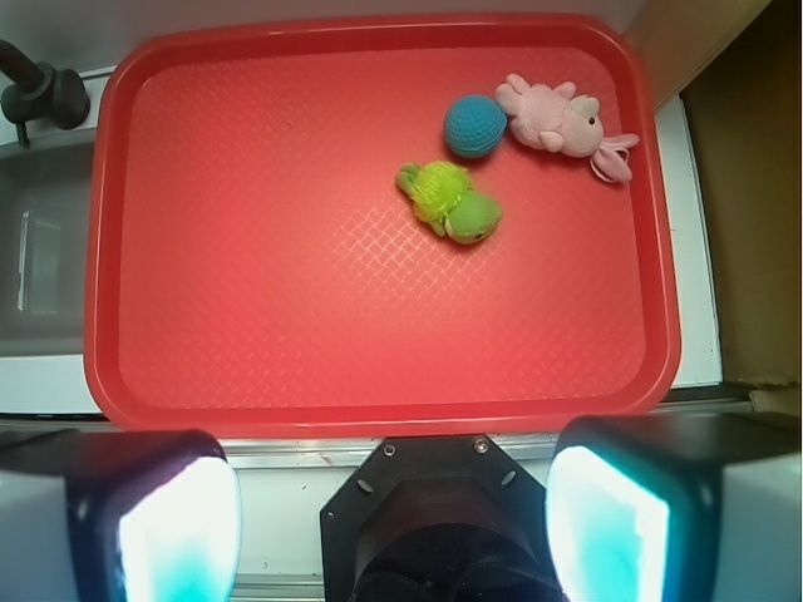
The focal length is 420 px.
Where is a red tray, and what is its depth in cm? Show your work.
Location: (377, 390)
Endpoints: (90, 238), (665, 216)
Size in pixels = √((665 - 90)² + (238 - 216)²) = 575 px
True size ≈ 41.0 cm
Depth = focal length × true size / size in pixels = 420 × 41.0 / 575 = 29.9 cm
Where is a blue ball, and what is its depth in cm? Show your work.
Location: (474, 124)
Endpoints: (464, 158), (484, 96)
Size in pixels = √((484 - 464)² + (158 - 96)²) = 65 px
True size ≈ 4.3 cm
Depth = focal length × true size / size in pixels = 420 × 4.3 / 65 = 27.8 cm
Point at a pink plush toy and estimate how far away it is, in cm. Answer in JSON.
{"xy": [557, 122], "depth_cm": 27.2}
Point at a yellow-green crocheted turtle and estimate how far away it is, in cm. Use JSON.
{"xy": [451, 201], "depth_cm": 26.9}
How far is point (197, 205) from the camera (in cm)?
30.5
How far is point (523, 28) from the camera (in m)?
0.296
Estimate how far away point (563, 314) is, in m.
0.286
